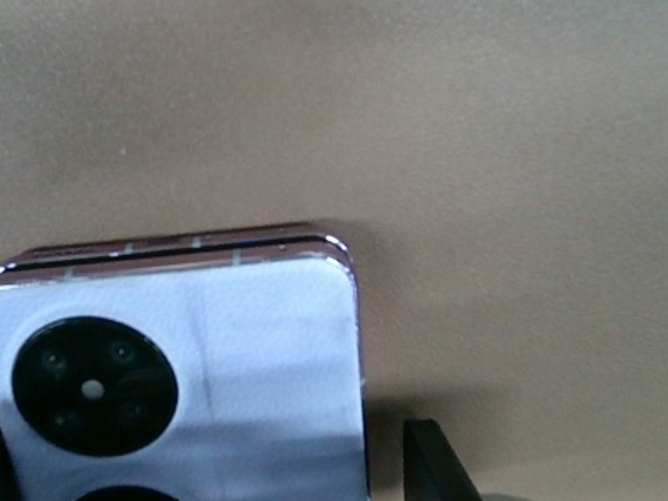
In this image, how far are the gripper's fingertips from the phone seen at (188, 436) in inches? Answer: ~1.5 inches
